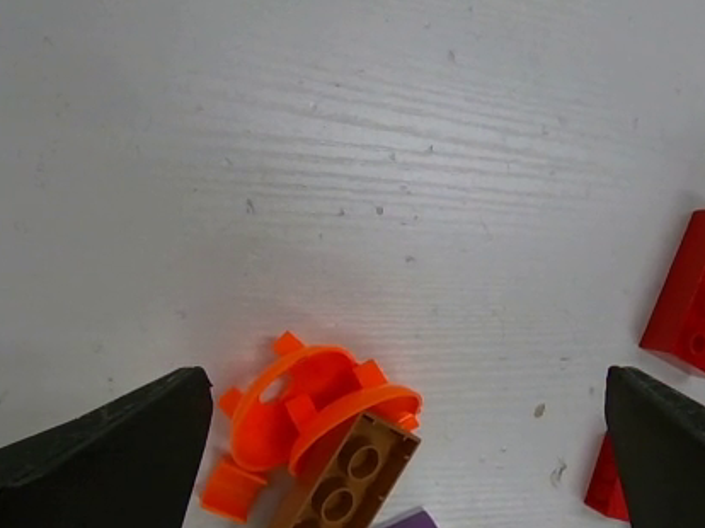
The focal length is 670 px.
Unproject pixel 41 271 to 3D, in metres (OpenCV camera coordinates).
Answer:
(-0.091, 0.003, 0.207)

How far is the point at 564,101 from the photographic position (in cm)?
25.1

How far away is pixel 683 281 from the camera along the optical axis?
0.829ft

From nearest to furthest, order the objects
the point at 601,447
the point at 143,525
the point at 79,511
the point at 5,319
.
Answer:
the point at 79,511 < the point at 143,525 < the point at 5,319 < the point at 601,447

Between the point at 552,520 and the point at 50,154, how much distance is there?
217 mm

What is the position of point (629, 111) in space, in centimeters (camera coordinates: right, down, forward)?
(11.0, -6.1, 25.8)

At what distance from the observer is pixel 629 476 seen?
126 millimetres

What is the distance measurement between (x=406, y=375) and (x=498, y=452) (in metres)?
0.05

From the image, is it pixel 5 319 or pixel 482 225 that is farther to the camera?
pixel 482 225

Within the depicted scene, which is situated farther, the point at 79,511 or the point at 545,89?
the point at 545,89

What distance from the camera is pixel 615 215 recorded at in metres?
0.26

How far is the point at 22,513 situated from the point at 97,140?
14.5 centimetres

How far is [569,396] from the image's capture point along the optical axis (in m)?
0.25

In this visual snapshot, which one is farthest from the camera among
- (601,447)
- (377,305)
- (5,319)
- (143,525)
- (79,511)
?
(601,447)

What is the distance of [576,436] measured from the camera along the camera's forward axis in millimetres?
252

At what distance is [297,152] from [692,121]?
165 mm

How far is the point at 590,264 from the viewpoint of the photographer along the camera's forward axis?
10.00 inches

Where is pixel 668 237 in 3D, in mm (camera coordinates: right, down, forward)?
(130, -11, 263)

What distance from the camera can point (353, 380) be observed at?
0.707 feet

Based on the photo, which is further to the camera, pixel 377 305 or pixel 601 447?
pixel 601 447

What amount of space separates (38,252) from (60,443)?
4.65 inches

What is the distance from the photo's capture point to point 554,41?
25.0 cm

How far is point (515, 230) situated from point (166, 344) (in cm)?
12.9
